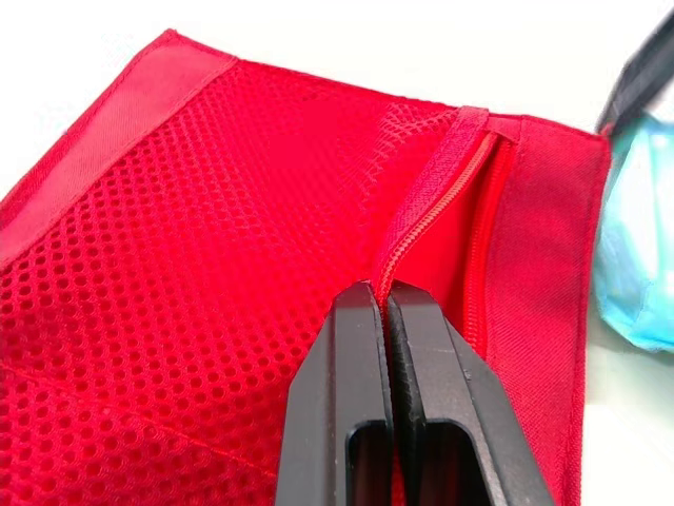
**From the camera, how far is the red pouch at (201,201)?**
Roughly 13.4cm from the viewpoint.

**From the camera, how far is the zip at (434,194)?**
Roughly 10.8cm from the viewpoint.

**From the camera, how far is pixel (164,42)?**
Roughly 18.2cm from the viewpoint.

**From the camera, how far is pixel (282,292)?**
Roughly 11.2cm from the viewpoint.

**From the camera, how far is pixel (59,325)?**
Roughly 10.6cm from the viewpoint.

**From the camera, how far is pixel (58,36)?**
Roughly 18.7cm from the viewpoint.

